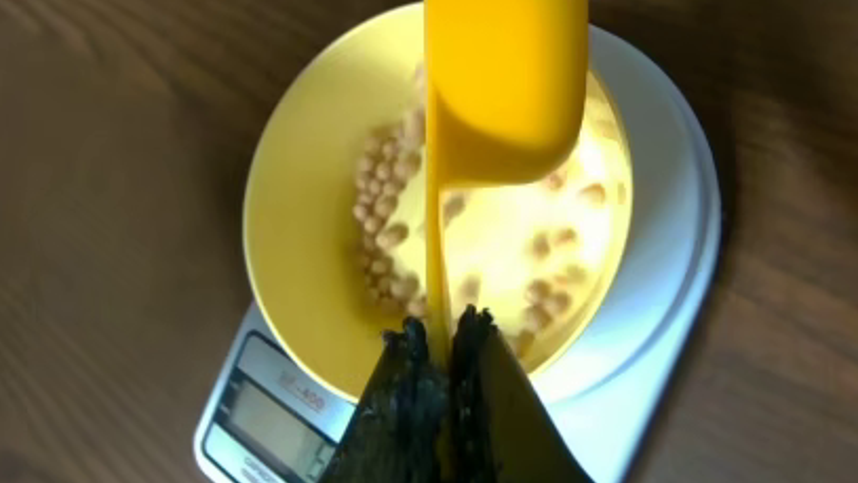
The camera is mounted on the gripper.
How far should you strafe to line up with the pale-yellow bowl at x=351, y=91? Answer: Left by 25 millimetres.
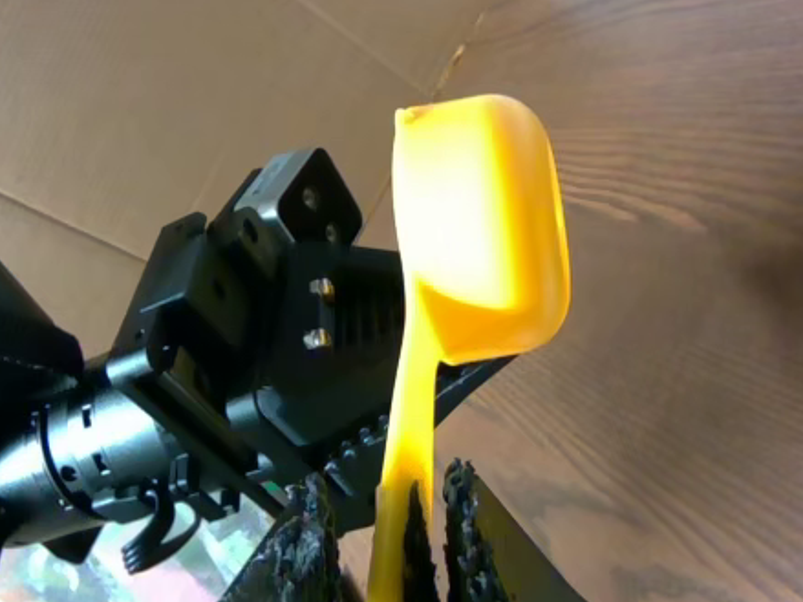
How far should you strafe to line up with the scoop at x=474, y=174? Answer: Right by 21 millimetres.
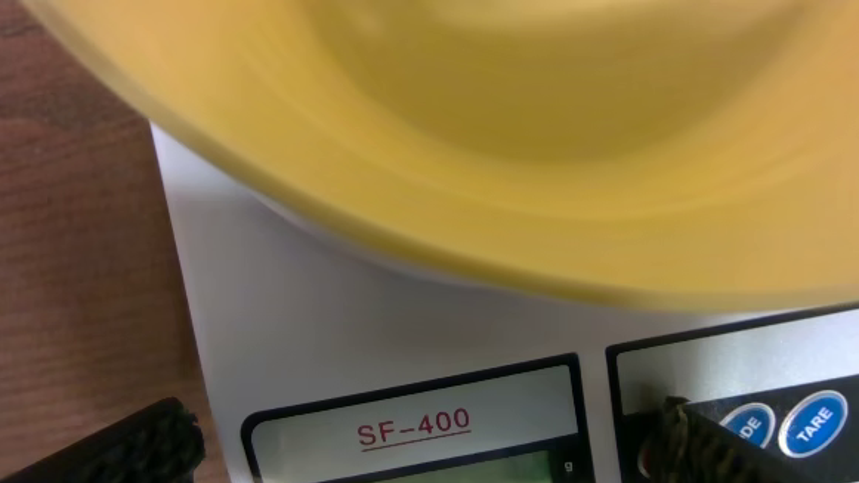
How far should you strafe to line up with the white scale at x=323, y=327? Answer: Left by 19 millimetres.
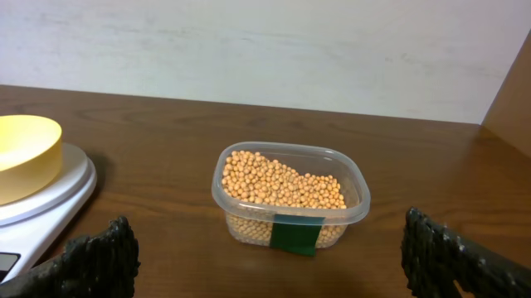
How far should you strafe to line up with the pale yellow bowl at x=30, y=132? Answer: Left by 271 millimetres.
